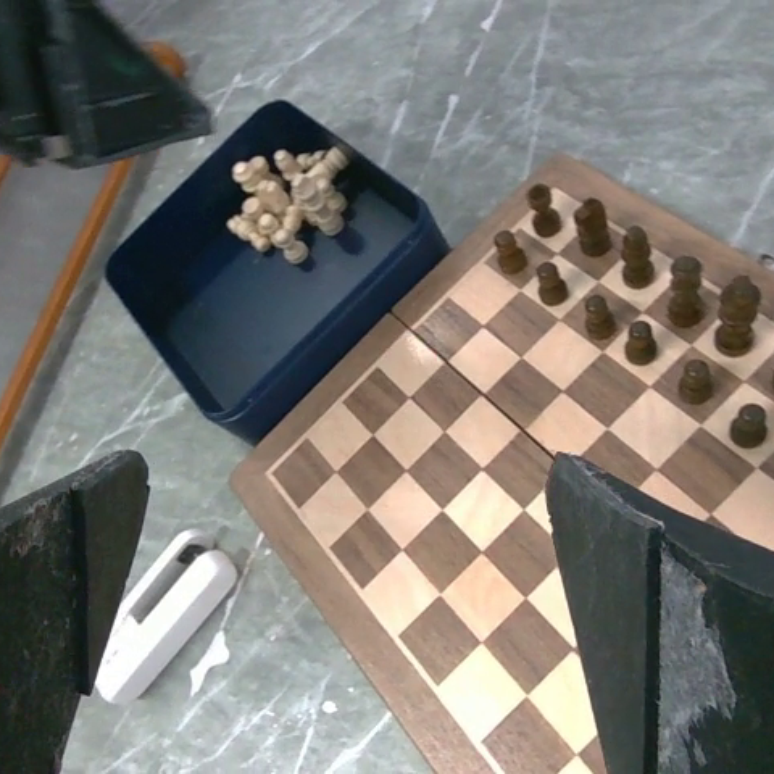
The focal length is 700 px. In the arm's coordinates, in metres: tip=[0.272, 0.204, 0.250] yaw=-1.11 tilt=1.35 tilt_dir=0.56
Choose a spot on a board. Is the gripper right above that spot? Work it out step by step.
Board: pixel (391, 484)
Going straight down, the gripper lands at: (534, 613)
Offset right in the picture ≈ -0.071 m
Offset up in the picture ≈ 0.071 m
Picture right, in the arm's axes = (cos(yaw), sin(yaw)) = (cos(-1.11), sin(-1.11)) = (0.445, -0.896)
Picture up, in the arm's axes = (-sin(yaw), cos(yaw)) = (0.896, 0.445)
Move = offset right × picture right + offset up × picture up = -0.071 × (0.445, -0.896) + 0.071 × (0.896, 0.445) = (0.032, 0.095) m
Target = tip + move = (0.272, 0.204) + (0.032, 0.095) = (0.304, 0.299) m
Distance to move = √(0.032² + 0.095²) = 0.100 m
Lined up (within 0.02 m)? 0.100 ≥ 0.02, so no
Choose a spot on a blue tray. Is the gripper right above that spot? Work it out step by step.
Blue tray: pixel (252, 321)
Going straight down, the gripper lands at: (534, 613)
Offset right in the picture ≈ -0.184 m
Offset up in the picture ≈ 0.212 m
Picture right, in the arm's axes = (cos(yaw), sin(yaw)) = (cos(-1.11), sin(-1.11)) = (0.445, -0.896)
Picture up, in the arm's axes = (-sin(yaw), cos(yaw)) = (0.896, 0.445)
Move = offset right × picture right + offset up × picture up = -0.184 × (0.445, -0.896) + 0.212 × (0.896, 0.445) = (0.108, 0.259) m
Target = tip + move = (0.272, 0.204) + (0.108, 0.259) = (0.380, 0.463) m
Distance to move = √(0.108² + 0.259²) = 0.281 m
Lined up (within 0.02 m)? 0.281 ≥ 0.02, so no
